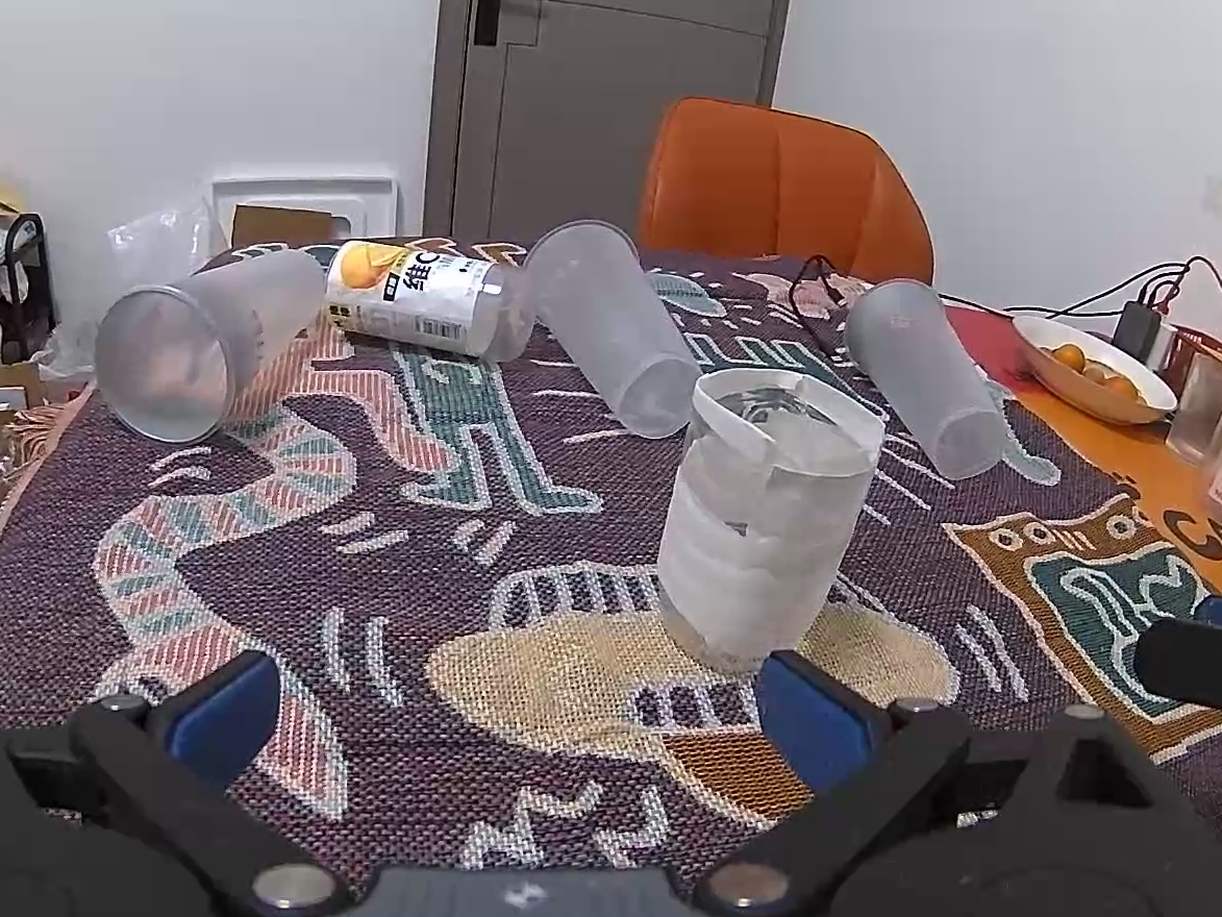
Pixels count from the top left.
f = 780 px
I'm trying to tell which is farther from the camera, the orange chair at column 787, row 184 or the patterned tablecloth at column 323, row 572. -> The orange chair
How wide does the hand have to open to take the orange label at column 426, row 294? Use mm. -> 59 mm
